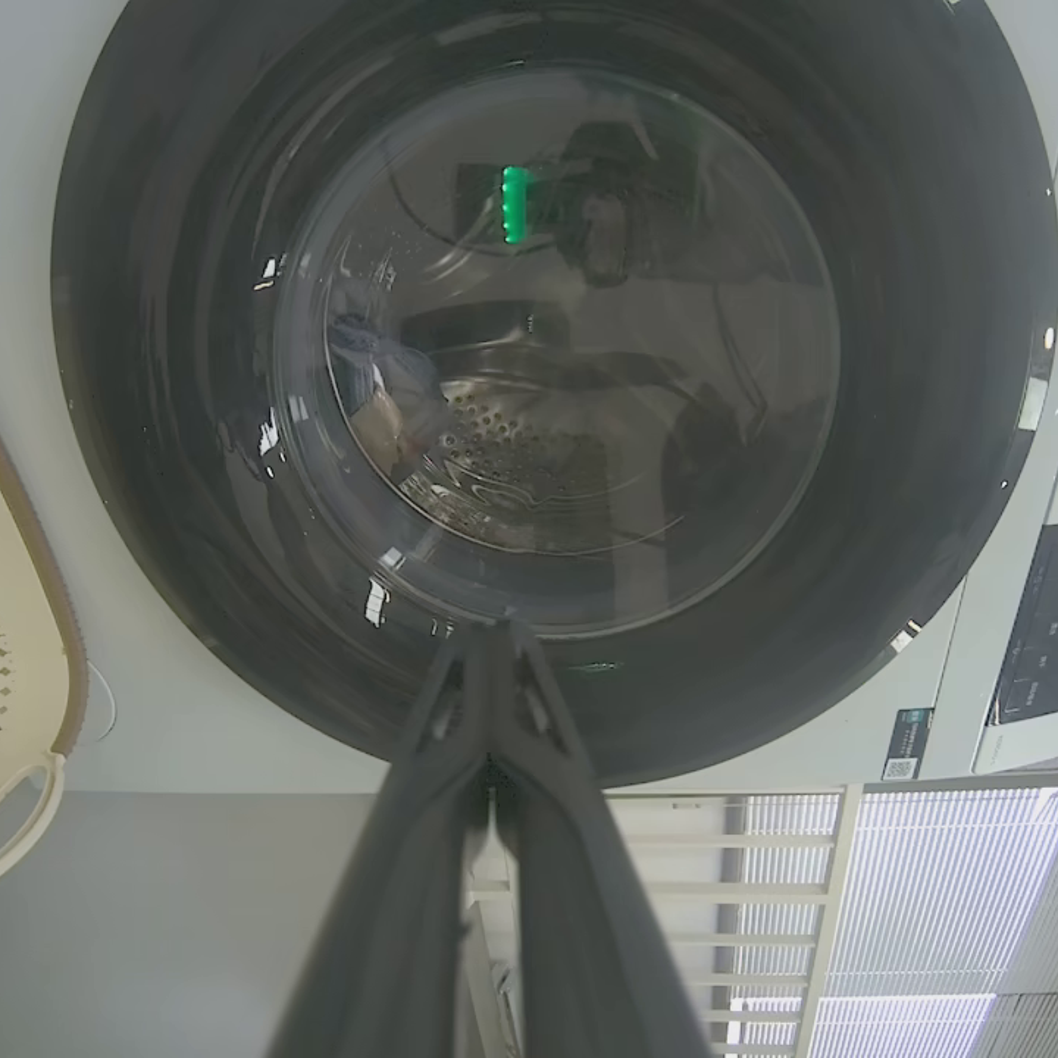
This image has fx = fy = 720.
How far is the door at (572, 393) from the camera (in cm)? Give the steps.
True size ≈ 47.1 cm
Edge pixels: (65, 393), (1021, 393)
Size in pixels = 1021 − 65 = 956 px
Distance from the camera = focal length × true size / size in pixels = 720 × 47.1 / 956 = 35.5 cm
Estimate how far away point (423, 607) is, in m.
0.441
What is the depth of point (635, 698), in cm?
44.0
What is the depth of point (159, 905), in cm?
79.1
